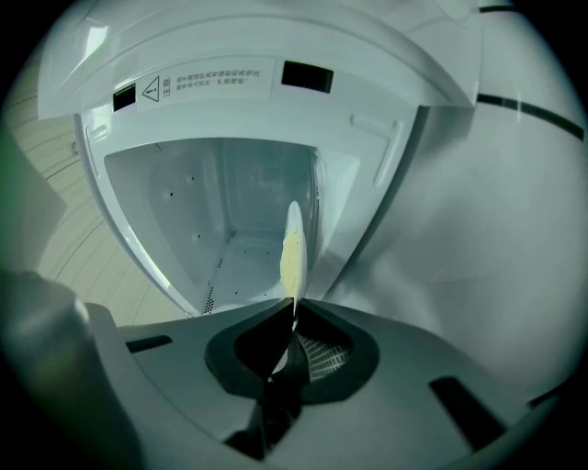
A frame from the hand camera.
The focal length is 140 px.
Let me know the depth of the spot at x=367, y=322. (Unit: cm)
6.4 centimeters
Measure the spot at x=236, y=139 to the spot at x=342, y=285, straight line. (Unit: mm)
329 millimeters
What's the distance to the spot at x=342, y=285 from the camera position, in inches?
6.3 inches
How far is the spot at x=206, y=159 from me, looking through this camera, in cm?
21.8 centimeters
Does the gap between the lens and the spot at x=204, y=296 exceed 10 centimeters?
yes
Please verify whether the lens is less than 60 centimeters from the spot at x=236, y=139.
yes
